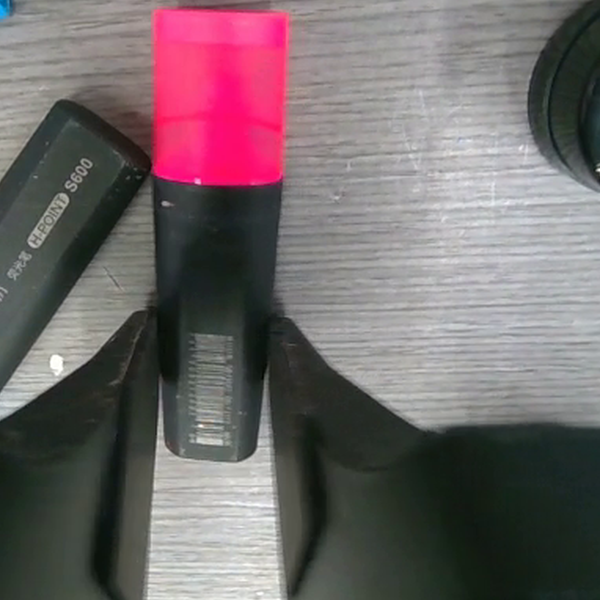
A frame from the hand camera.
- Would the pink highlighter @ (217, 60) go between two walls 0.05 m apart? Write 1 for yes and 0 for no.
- 1
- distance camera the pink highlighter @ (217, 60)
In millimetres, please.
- 109 mm
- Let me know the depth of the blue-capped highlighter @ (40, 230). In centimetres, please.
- 13.0 cm
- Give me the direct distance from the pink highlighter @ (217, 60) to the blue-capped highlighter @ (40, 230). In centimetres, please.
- 5.2 cm
